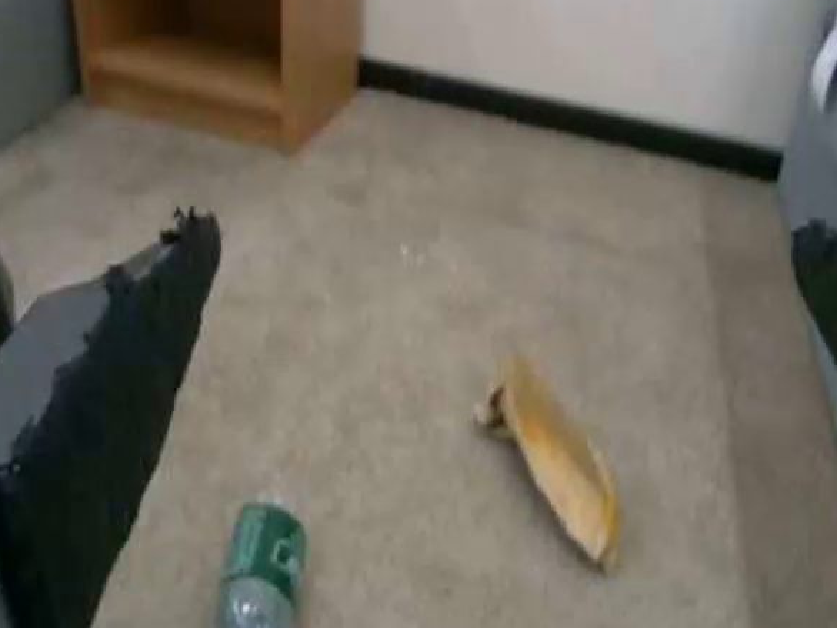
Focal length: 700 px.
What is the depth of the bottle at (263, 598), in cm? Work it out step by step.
Real size ≈ 5.3 cm
Edge pixels: (220, 593), (295, 603)
Size in pixels = √((295 − 220)² + (603 − 593)²) = 76 px
Depth = focal length × real size ÷ size in pixels = 700 × 5.3 ÷ 76 = 48.8 cm
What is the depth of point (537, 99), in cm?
133.1
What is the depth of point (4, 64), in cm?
105.5
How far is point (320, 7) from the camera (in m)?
1.189
